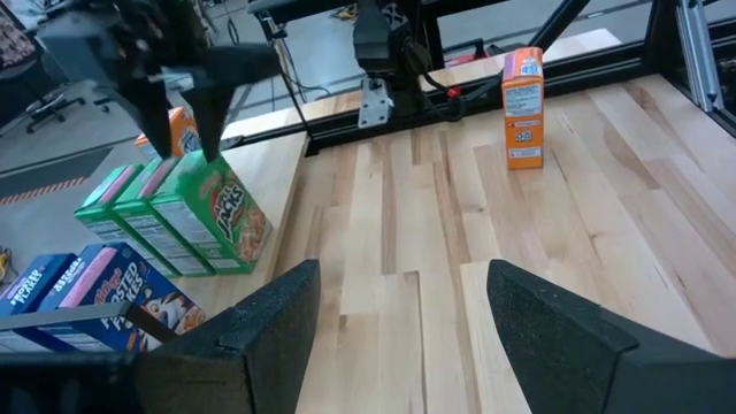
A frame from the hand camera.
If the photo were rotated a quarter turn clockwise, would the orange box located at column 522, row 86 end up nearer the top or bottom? bottom
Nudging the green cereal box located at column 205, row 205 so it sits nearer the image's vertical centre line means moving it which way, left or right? right
